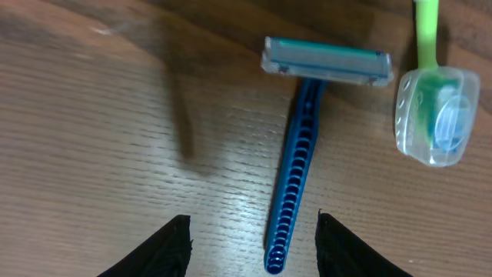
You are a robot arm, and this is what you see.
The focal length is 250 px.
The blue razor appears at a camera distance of 8 centimetres.
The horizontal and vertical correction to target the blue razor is 2 centimetres to the right and 6 centimetres up.
